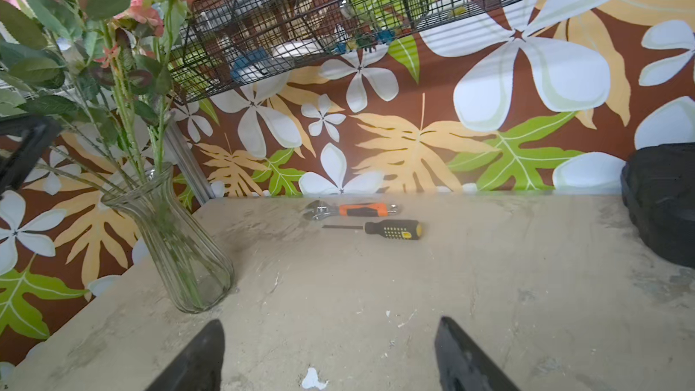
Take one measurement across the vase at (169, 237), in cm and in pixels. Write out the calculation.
True span ≈ 21.2 cm
Endpoints: (138, 186), (212, 306)
Span in pixels = √((212 − 138)² + (306 − 186)²) = 141 px
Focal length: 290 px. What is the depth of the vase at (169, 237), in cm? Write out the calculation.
Depth = focal length × true span ÷ span in pixels = 290 × 21.2 ÷ 141 = 43.6 cm
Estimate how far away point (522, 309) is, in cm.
30.6
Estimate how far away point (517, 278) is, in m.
0.335
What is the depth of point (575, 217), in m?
0.378
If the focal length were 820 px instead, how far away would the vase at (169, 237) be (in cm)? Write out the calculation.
Depth = focal length × true span ÷ span in pixels = 820 × 21.2 ÷ 141 = 123.3 cm
